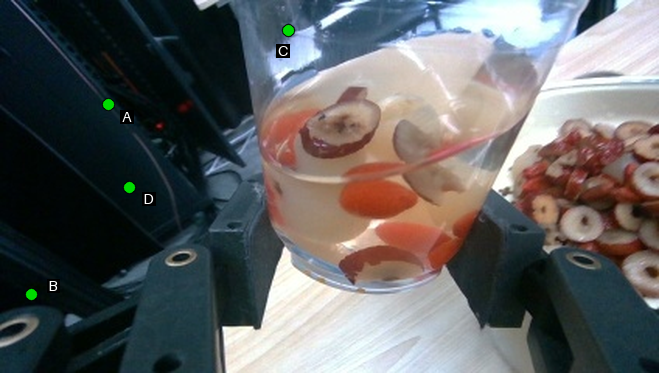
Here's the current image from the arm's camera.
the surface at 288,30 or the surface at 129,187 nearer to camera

surface at 288,30

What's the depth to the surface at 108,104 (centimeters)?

101.3

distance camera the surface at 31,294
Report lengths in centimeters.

100.3

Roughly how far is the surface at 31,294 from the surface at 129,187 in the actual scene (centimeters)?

40.9

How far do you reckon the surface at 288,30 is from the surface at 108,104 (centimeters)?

118.5

